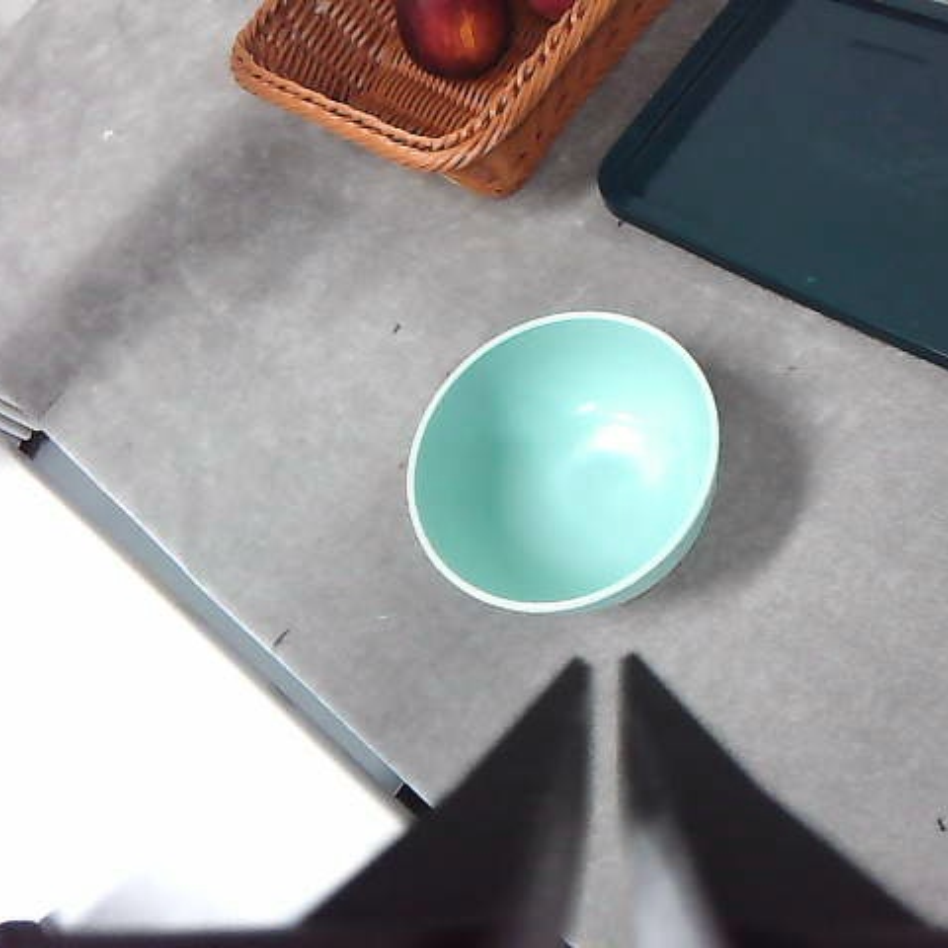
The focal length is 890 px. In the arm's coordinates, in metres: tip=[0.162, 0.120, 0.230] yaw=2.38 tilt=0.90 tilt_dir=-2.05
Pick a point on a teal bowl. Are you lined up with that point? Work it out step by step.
Teal bowl: at (563, 459)
Where the gripper would land, going straight down: (803, 838)
Gap right in the image ≈ -0.086 m
Gap up in the image ≈ 0.152 m
Image right, in the arm's axes = (cos(yaw), sin(yaw)) = (cos(2.38), sin(2.38)) = (-0.724, 0.690)
Image up, in the arm's axes = (-sin(yaw), cos(yaw)) = (-0.690, -0.724)
Move = gap right × image right + gap up × image up = -0.086 × (-0.724, 0.690) + 0.152 × (-0.690, -0.724) = (-0.043, -0.169) m
Target = tip + move = (0.162, 0.120) + (-0.043, -0.169) = (0.119, -0.049) m
Distance to move = √((-0.043)² + (-0.169)²) = 0.174 m
Lined up (within 0.02 m)? 0.174 ≥ 0.02, so no
